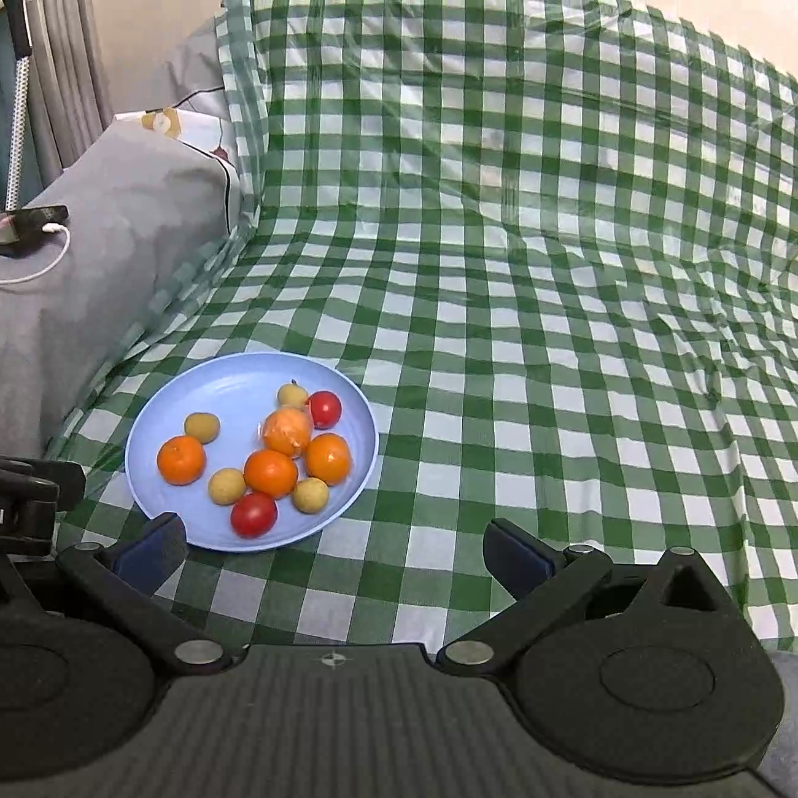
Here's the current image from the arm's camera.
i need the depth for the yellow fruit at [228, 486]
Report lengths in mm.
318 millimetres or so.
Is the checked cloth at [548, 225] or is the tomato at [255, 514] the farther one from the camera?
The checked cloth.
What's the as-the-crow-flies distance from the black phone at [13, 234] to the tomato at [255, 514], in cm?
Approximately 33.9 centimetres.
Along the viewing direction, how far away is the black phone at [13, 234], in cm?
Roughly 32.5 centimetres.
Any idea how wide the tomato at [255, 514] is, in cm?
The tomato at [255, 514]: about 3.4 centimetres.
